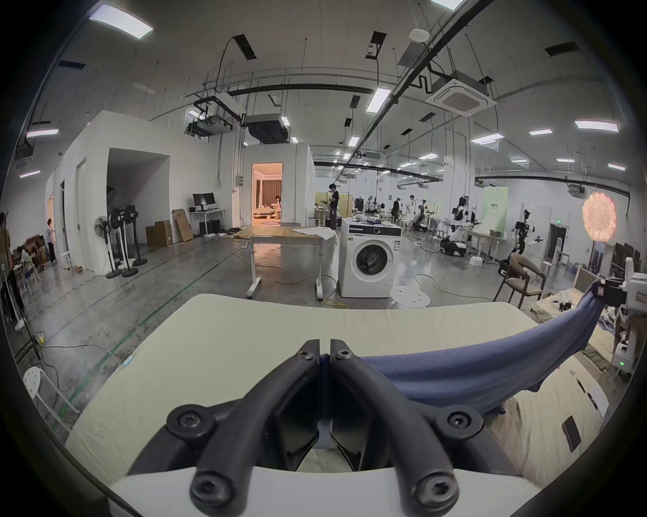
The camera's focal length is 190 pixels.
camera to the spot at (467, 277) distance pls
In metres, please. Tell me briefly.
Its depth is about 2.89 m.

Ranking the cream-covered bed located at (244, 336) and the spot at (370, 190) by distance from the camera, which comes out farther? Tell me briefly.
The spot at (370, 190) lies farther out.

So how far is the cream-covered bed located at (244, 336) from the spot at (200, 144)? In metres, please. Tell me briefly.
approx 6.47 m

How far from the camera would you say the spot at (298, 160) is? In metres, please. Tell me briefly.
6.10 m.

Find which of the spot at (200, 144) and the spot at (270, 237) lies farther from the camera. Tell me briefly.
That's the spot at (200, 144).

